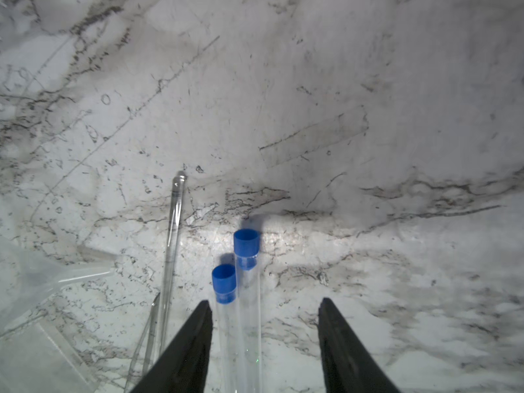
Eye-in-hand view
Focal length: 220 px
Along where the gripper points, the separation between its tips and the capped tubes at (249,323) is 3.8cm.
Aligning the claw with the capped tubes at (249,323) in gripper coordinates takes 0.7cm left and 6.3cm down.
